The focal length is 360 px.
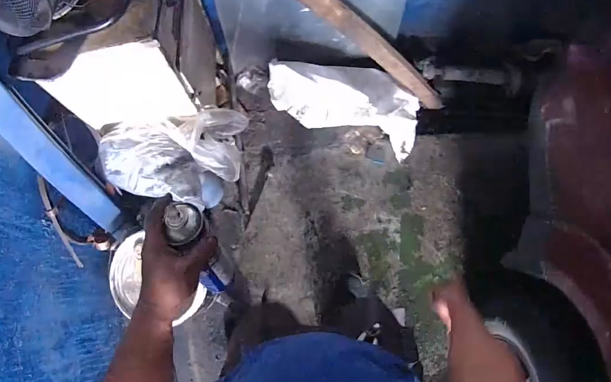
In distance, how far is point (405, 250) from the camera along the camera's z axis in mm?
1389

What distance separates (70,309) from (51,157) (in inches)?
18.07

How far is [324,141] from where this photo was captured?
1496mm

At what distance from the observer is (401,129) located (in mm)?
1477

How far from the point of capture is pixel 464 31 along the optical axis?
4.374 feet

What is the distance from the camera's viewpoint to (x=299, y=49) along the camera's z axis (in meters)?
1.437

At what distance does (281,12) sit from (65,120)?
3.093 ft

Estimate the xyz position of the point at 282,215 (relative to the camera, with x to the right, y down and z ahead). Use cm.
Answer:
(-9.0, 9.8, 141.8)

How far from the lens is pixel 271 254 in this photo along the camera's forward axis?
1.378 metres

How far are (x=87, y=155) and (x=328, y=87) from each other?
88.8 centimetres

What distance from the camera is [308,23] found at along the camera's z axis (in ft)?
4.470

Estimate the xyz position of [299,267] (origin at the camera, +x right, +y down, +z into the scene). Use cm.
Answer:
(-1.9, 29.7, 136.7)

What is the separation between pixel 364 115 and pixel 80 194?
1055 millimetres

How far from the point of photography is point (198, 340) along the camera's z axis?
122.9cm

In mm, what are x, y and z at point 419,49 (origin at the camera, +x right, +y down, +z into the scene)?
(504, -597, 1391)

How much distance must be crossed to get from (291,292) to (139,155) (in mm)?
751

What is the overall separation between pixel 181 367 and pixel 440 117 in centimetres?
154.8

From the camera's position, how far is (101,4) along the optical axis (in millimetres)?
628
